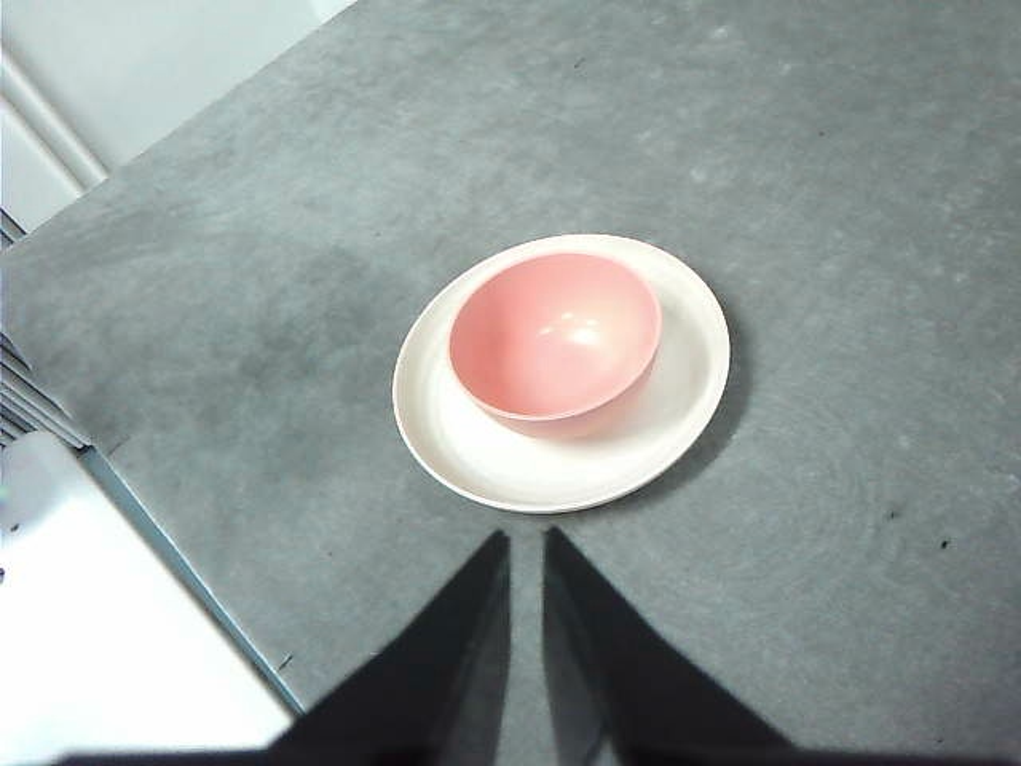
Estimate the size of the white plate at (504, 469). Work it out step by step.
Real size: about 20.0 cm
Edges: (407, 444), (717, 303)
Size in the image = sqrt((717 - 407)^2 + (444 - 303)^2) = 341 px
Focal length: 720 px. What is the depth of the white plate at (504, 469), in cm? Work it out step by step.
Distance = focal length * real size / size in the image = 720 * 20.0 / 341 = 42.2 cm
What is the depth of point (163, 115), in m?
1.36
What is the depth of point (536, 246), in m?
0.50
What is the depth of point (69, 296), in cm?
61.6
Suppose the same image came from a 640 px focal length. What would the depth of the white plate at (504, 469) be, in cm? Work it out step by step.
Distance = focal length * real size / size in the image = 640 * 20.0 / 341 = 37.5 cm
